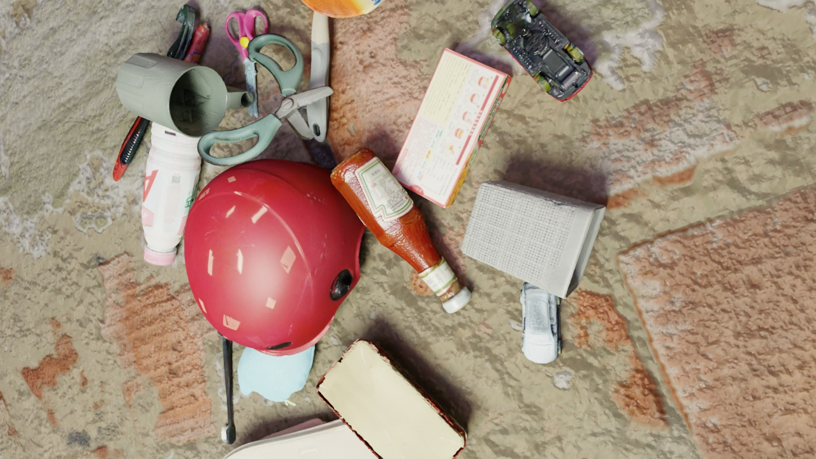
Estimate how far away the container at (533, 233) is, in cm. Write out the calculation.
Opposite edges: (471, 212), (590, 253)
Actual size across the view ≈ 12.7 cm
Size in pixels = √((590 − 471)² + (253 − 212)²) = 126 px
Focal length ≈ 580 px
Depth = focal length × actual size / size in pixels = 580 × 12.7 / 126 = 58.5 cm
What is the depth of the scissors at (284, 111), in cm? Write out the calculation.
Opposite edges: (284, 36), (217, 165)
Actual size across the view ≈ 16.8 cm
Size in pixels = √((284 − 217)² + (165 − 36)²) = 145 px
Depth = focal length × actual size / size in pixels = 580 × 16.8 / 145 = 67.2 cm
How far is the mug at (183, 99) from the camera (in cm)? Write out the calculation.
Opposite edges: (129, 57), (247, 106)
Actual size across the view ≈ 15.6 cm
Size in pixels = √((247 − 129)² + (106 − 57)²) = 128 px
Depth = focal length × actual size / size in pixels = 580 × 15.6 / 128 = 70.7 cm
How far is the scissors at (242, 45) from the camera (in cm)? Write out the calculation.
Opposite edges: (229, 14), (258, 117)
Actual size across the view ≈ 13.5 cm
Size in pixels = √((258 − 229)² + (117 − 14)²) = 107 px
Depth = focal length × actual size / size in pixels = 580 × 13.5 / 107 = 73.2 cm
